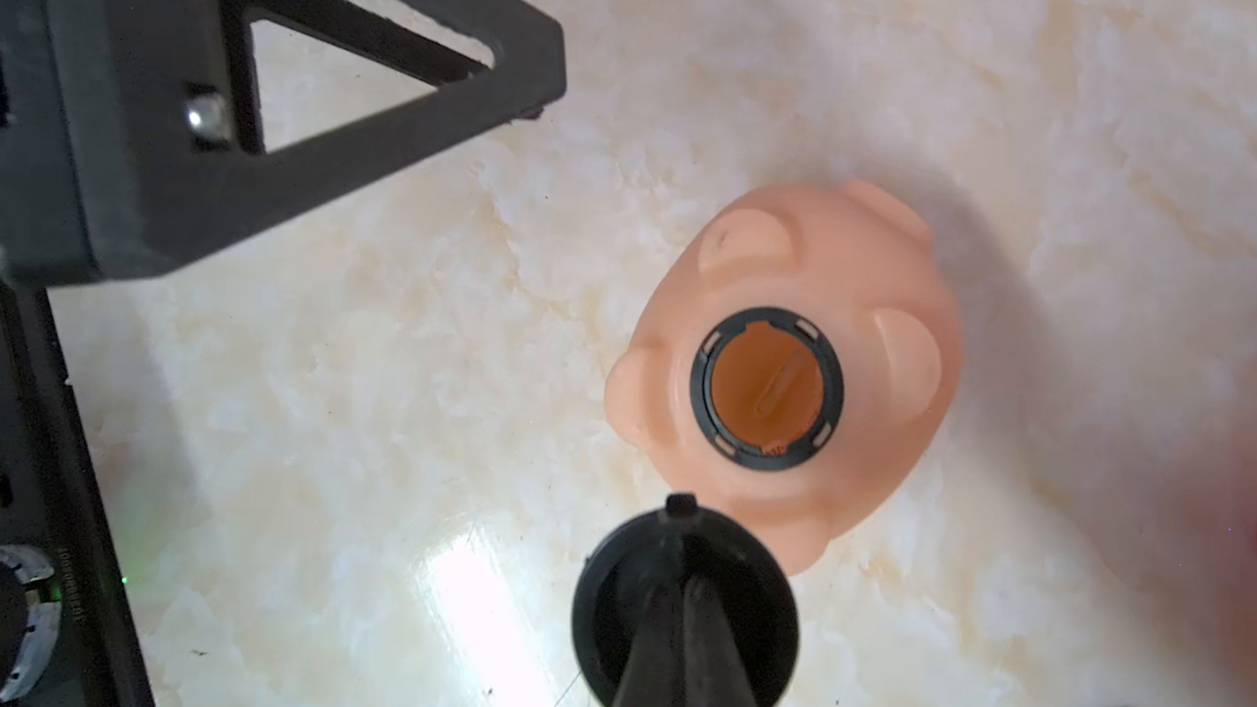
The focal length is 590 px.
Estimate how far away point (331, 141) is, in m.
0.097
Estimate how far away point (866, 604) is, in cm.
23.6
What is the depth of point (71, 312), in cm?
31.6
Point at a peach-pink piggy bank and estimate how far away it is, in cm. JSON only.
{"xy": [786, 374], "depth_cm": 17.6}
